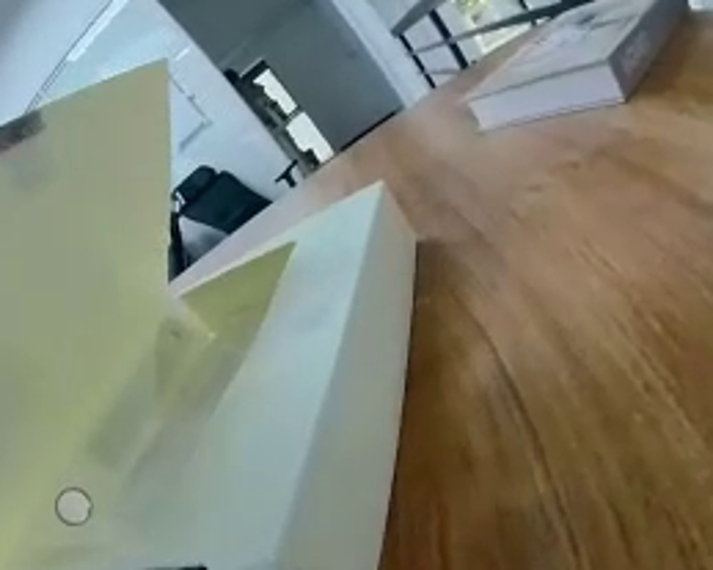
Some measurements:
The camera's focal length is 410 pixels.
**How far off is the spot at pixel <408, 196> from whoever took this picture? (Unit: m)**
0.438

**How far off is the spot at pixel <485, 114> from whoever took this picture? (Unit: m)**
0.436

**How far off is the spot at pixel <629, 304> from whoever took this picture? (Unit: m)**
0.176

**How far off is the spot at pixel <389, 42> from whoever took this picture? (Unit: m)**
2.649

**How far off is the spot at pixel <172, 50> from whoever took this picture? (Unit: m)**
2.572

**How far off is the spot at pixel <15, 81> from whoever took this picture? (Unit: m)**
2.490

